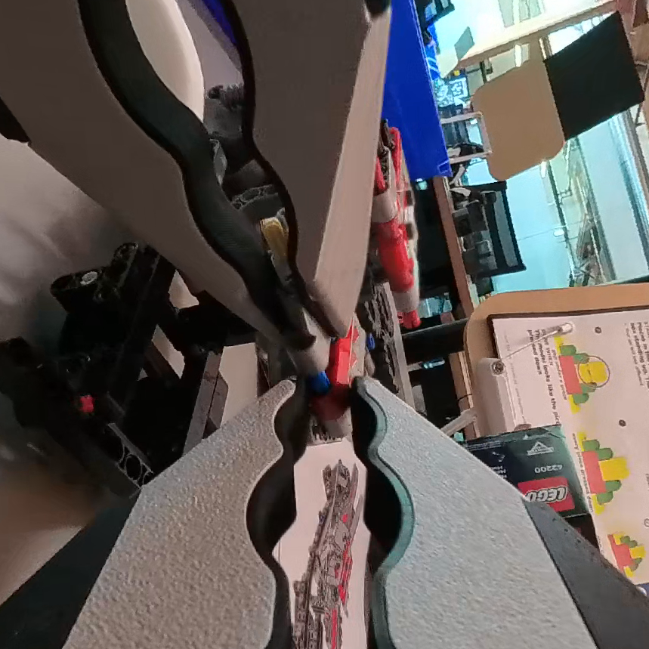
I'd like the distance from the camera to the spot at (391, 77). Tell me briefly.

Around 44.3 cm.

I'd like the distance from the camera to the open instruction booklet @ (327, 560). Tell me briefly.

I'd estimate 28.9 cm.

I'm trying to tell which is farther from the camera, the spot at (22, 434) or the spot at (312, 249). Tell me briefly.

That would be the spot at (22, 434).

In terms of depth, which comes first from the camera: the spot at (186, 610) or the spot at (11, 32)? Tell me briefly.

The spot at (186, 610) is nearer the lens.

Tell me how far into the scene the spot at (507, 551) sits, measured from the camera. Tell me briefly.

It's 8.0 cm away.

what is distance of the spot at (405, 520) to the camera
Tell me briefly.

Approximately 8.6 cm.

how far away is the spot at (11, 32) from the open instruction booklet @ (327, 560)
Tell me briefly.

I get 25.4 cm.

